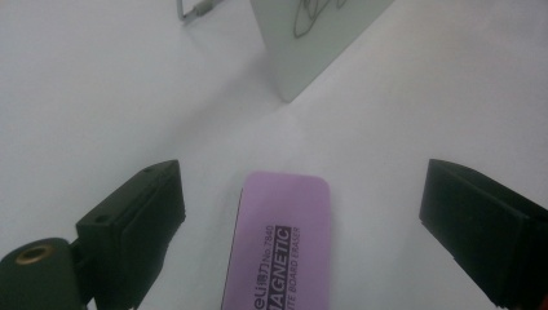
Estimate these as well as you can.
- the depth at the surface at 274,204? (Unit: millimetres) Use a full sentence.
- Along the camera's viewing axis, the surface at 274,204 is 154 millimetres out.
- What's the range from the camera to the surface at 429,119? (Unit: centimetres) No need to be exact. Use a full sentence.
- The surface at 429,119 lies at roughly 22 centimetres from the camera.
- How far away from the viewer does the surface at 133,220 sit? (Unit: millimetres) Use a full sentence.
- The surface at 133,220 is at a depth of 66 millimetres.
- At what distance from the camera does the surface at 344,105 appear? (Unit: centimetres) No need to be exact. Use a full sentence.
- From the viewpoint of this photo, the surface at 344,105 is 22 centimetres away.
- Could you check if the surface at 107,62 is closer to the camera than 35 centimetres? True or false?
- True.
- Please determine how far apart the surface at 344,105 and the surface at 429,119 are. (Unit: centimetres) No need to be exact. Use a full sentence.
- Taking depth into account, the surface at 344,105 and the surface at 429,119 are 7 centimetres apart.
